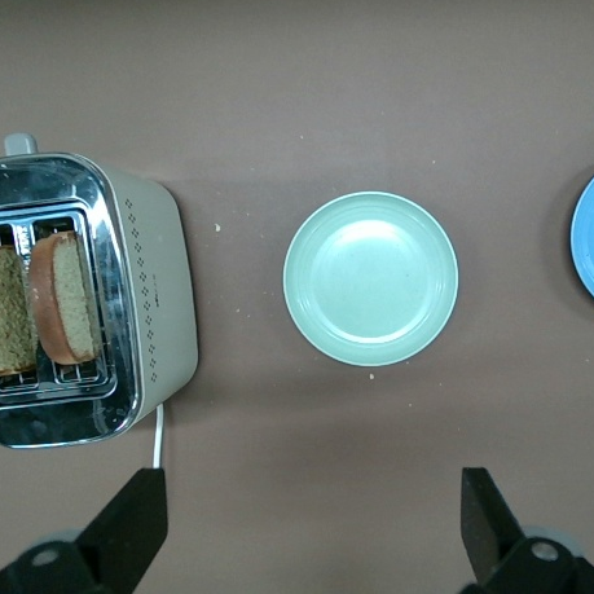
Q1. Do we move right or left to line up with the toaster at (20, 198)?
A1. left

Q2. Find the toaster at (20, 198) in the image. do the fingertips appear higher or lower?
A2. lower

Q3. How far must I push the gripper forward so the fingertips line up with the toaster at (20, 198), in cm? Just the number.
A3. 25.5

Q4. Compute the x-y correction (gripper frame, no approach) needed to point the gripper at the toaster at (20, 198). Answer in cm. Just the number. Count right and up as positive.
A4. -25.9, 11.4

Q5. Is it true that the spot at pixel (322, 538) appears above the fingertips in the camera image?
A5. no

